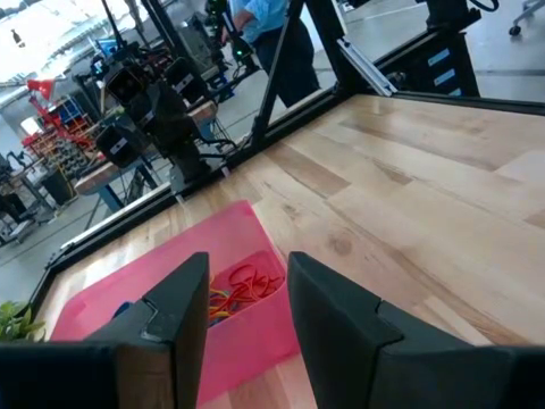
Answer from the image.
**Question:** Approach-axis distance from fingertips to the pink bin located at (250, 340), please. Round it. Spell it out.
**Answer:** five inches

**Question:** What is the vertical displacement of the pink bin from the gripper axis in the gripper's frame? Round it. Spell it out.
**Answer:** five inches down

